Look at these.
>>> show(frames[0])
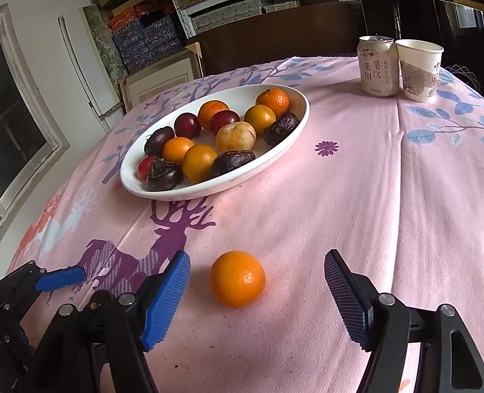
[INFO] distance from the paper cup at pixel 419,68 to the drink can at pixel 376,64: 65 mm
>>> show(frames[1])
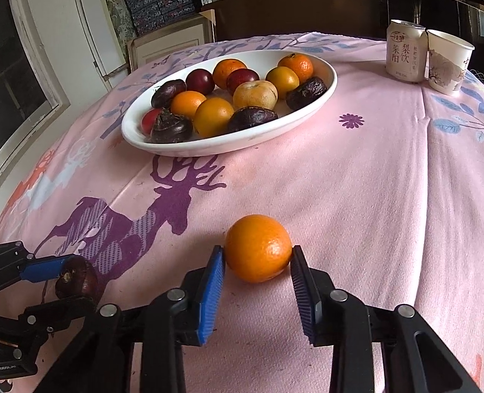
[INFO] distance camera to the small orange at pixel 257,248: 107 mm
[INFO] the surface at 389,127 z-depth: 183 mm
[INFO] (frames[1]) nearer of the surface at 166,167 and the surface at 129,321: The surface at 129,321
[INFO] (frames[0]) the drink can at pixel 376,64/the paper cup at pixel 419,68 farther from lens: The drink can
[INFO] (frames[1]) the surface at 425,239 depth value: 110 mm
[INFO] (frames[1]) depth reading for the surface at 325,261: 124 mm
